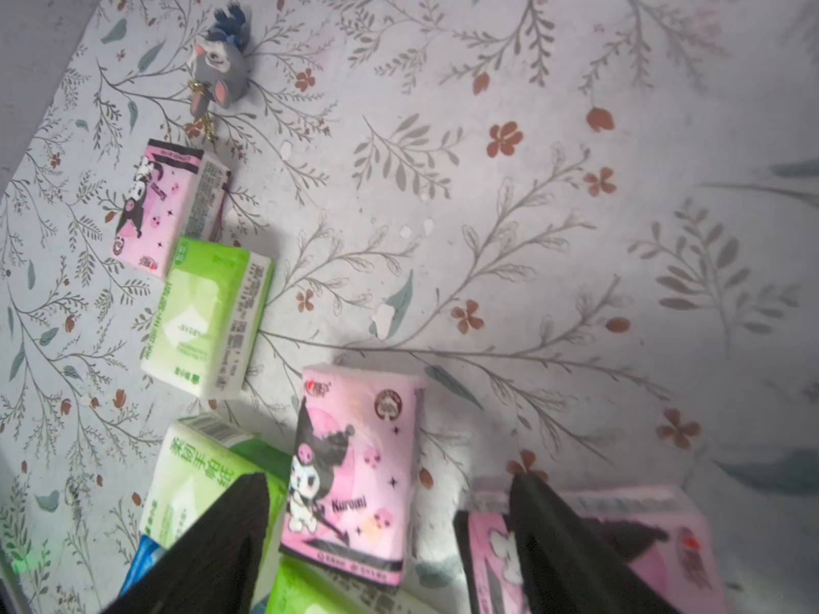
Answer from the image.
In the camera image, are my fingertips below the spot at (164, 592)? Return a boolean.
false
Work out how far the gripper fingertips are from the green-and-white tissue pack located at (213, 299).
~12.7 cm
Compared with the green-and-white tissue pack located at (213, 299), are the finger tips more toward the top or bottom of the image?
bottom
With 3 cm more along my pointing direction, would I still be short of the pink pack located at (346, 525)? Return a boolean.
false
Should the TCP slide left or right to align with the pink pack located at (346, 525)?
left
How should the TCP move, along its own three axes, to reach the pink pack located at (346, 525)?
left 1.6 cm; down 4.4 cm; forward 2.0 cm
